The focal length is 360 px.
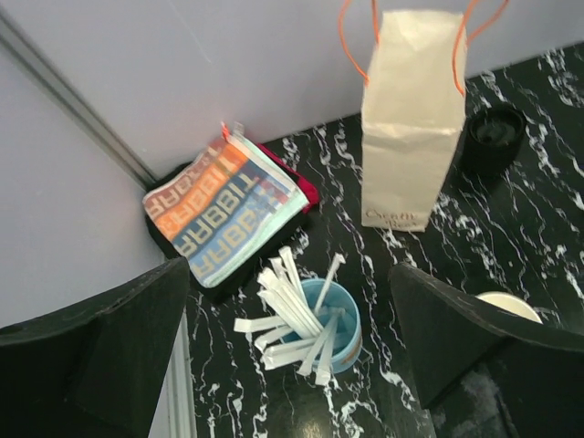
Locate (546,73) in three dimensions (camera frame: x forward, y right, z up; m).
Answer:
(0.737, 0.529, 0.312)

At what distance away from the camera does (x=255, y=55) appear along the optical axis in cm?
60.7

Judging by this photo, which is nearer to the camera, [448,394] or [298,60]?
[448,394]

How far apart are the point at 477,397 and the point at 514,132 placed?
0.639 meters

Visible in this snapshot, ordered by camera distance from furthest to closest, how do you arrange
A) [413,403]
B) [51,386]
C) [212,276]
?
1. [212,276]
2. [413,403]
3. [51,386]

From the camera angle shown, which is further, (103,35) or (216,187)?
(216,187)

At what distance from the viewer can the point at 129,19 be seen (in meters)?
0.510

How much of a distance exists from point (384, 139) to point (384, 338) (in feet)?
1.035

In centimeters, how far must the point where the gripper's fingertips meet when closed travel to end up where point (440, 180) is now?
40.3

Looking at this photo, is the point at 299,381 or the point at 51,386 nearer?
the point at 51,386

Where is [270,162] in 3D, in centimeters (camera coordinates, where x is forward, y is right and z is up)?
(69.1, -4.4, 11.5)

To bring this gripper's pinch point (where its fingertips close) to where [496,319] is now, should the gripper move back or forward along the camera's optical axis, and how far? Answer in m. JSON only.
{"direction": "back", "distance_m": 0.063}

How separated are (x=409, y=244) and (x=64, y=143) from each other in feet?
1.936

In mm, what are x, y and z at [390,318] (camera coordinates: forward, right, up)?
(577, 157, -157)

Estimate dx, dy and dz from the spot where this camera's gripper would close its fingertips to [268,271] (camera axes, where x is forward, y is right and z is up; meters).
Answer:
(0.275, -0.027, -0.039)

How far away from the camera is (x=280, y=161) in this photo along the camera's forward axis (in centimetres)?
72.5

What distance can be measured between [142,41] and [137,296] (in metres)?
0.564

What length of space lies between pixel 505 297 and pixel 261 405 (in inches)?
15.20

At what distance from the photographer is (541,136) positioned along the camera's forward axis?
2.207 ft

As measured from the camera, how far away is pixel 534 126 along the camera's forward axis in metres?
0.685

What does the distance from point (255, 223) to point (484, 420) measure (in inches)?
22.96

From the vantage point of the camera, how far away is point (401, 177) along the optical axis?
1.648 ft

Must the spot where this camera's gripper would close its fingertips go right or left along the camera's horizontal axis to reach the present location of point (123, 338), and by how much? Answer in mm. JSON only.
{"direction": "left", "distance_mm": 42}

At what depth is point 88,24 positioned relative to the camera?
0.501 m

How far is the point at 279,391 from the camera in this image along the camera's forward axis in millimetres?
559

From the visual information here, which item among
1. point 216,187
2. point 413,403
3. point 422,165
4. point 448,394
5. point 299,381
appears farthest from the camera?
point 216,187

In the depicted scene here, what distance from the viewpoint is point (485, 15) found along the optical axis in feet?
2.139
